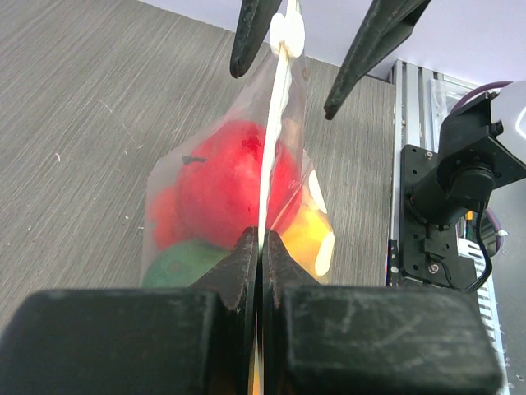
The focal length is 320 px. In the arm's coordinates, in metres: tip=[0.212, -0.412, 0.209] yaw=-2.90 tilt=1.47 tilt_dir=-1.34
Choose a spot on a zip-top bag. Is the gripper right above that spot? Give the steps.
Zip-top bag: at (278, 115)
Spot straight below the gripper: (258, 235)
Offset right in the picture: about 0.000 m
Offset up in the picture: about 0.026 m
Picture right, in the arm's axes = (cos(yaw), sin(yaw)) = (cos(-2.90), sin(-2.90)) = (-0.971, -0.239)
Picture up, in the arm's axes = (-sin(yaw), cos(yaw)) = (0.239, -0.971)
Move = offset right * picture right + offset up * picture up = 0.000 * (-0.971, -0.239) + 0.026 * (0.239, -0.971) = (0.006, -0.025) m
Target = tip + move = (0.212, -0.412) + (0.006, -0.025) = (0.218, -0.437) m
Distance to move = sqrt(0.006^2 + (-0.025)^2) = 0.026 m
Lined up (within 0.02 m)? 0.026 >= 0.02, so no
